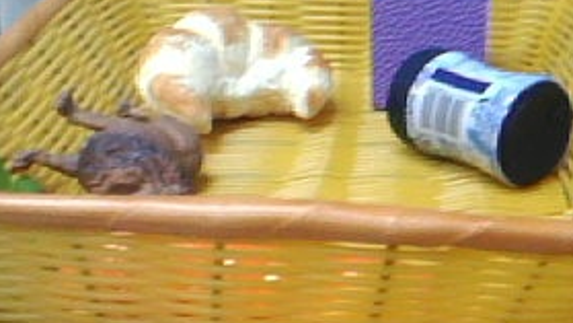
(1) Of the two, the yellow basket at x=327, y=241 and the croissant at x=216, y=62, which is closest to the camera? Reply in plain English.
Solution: Between the yellow basket at x=327, y=241 and the croissant at x=216, y=62, the lens is nearest to the yellow basket.
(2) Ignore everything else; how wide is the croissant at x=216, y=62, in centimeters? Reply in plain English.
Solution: For the croissant at x=216, y=62, the width is 5.5 cm.
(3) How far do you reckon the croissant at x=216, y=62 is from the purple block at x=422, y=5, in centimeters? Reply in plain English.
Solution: A string stretched from the croissant at x=216, y=62 to the purple block at x=422, y=5 would measure 10.7 cm.
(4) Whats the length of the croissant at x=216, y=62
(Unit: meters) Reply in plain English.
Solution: The estimated length of the croissant at x=216, y=62 is 0.095 m.
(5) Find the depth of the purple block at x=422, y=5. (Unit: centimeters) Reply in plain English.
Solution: The z-distance from the camera to the purple block at x=422, y=5 is 50.8 cm.
